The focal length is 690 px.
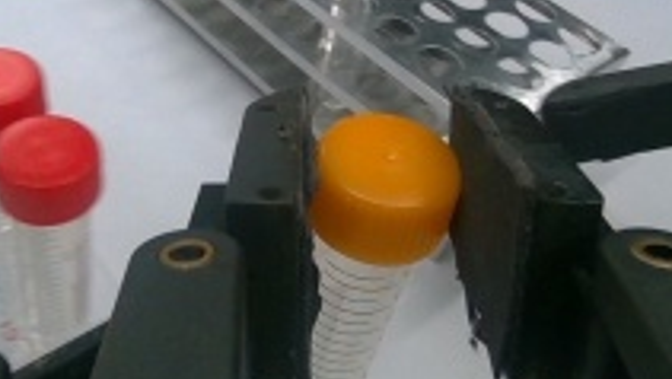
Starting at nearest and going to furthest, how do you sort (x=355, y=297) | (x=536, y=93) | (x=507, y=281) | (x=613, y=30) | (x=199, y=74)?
(x=507, y=281), (x=355, y=297), (x=536, y=93), (x=199, y=74), (x=613, y=30)

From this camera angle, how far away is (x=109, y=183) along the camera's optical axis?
289 millimetres

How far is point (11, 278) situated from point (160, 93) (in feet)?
0.571

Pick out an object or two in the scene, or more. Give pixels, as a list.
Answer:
- clear plastic graduated tube (358,246)

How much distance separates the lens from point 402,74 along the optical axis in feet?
0.855

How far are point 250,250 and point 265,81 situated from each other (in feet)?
0.854

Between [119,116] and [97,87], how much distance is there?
0.91 inches

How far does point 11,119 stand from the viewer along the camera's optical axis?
0.139 meters

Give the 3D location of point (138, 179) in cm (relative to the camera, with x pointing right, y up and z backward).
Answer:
(-8.5, 0.4, -29.3)

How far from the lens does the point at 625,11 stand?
0.473 m

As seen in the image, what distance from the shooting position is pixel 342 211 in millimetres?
95

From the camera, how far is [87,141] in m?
0.134

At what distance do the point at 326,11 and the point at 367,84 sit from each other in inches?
1.36

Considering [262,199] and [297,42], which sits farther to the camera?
[297,42]

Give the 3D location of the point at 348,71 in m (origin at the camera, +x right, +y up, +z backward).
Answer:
(0.005, 0.050, -0.290)

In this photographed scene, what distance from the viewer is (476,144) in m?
0.094

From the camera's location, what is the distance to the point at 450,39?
277 millimetres

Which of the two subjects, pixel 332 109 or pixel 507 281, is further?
pixel 332 109
